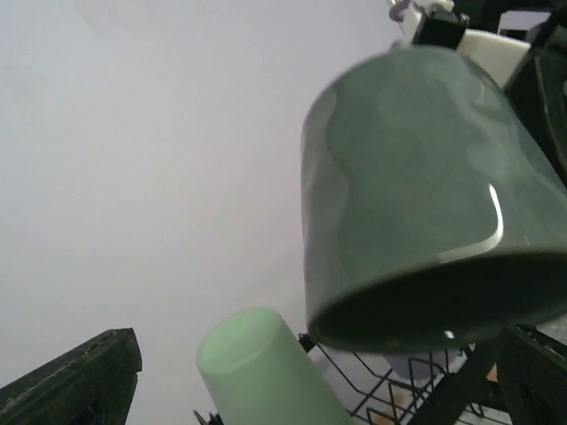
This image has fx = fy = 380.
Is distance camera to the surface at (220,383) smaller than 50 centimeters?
Yes.
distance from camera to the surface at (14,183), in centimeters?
44 centimeters.
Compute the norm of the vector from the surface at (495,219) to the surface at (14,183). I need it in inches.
19 inches.
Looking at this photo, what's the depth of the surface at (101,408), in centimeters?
8 centimeters.
